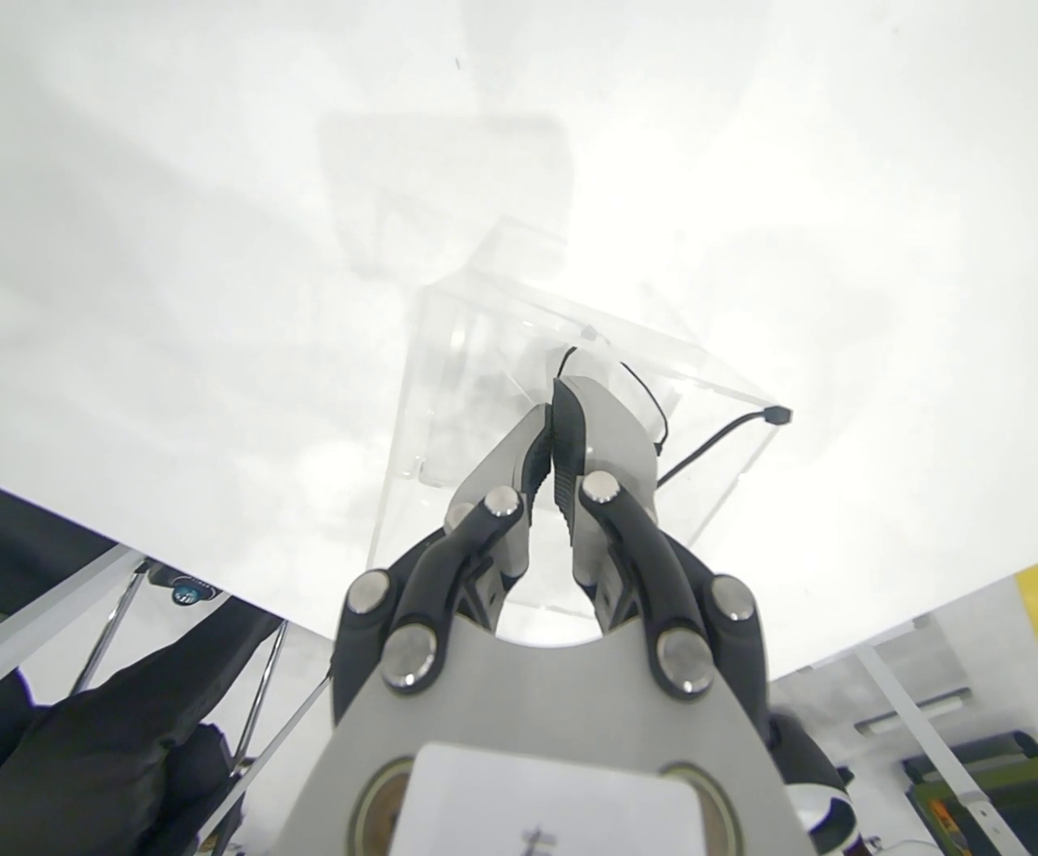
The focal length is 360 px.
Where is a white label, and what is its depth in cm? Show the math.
Position in the image: (470, 801)
Edges: (405, 799), (697, 799)
Size in pixels = 697 - 405 = 292 px
Real size: about 3.7 cm
Distance = focal length * real size / size in pixels = 360 * 3.7 / 292 = 4.6 cm
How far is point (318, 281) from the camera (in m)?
0.12
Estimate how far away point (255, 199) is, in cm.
10.5
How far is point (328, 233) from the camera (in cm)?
10.9
